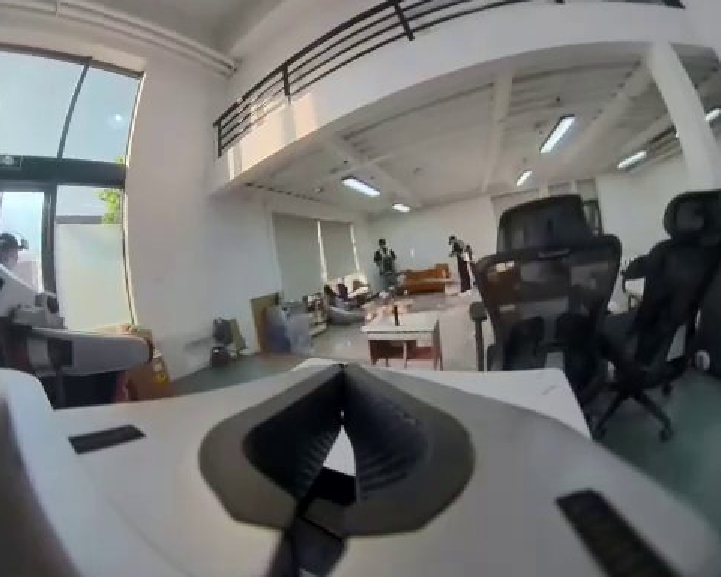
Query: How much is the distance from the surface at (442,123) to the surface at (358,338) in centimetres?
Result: About 360 cm
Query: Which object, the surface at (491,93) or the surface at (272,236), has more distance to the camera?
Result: The surface at (272,236)
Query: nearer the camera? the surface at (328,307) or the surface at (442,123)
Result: The surface at (442,123)
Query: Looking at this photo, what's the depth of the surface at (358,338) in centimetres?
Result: About 404 cm
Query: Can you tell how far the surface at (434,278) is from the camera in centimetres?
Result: About 595 cm
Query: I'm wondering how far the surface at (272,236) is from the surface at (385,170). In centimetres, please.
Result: About 241 cm
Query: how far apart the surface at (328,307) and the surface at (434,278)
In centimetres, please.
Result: About 291 cm
